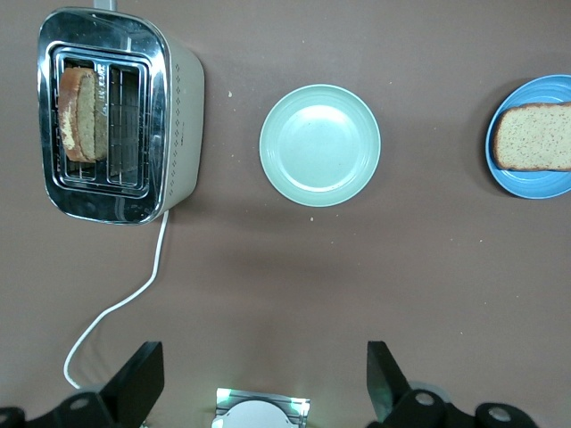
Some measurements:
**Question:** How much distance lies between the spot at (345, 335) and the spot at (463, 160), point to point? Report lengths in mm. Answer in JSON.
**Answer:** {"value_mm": 394}

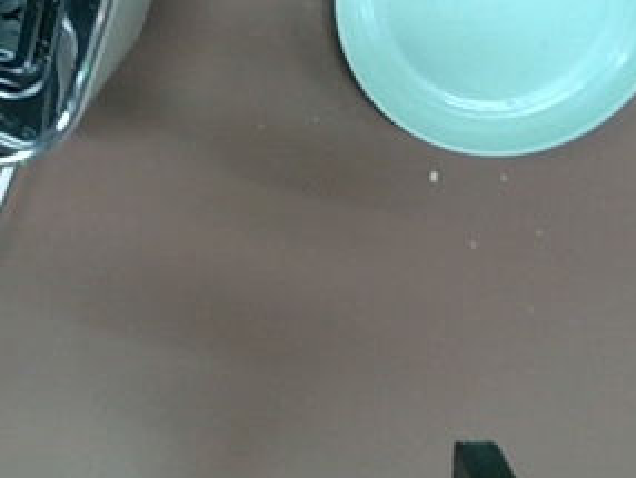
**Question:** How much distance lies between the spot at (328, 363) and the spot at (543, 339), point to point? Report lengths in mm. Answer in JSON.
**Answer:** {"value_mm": 153}

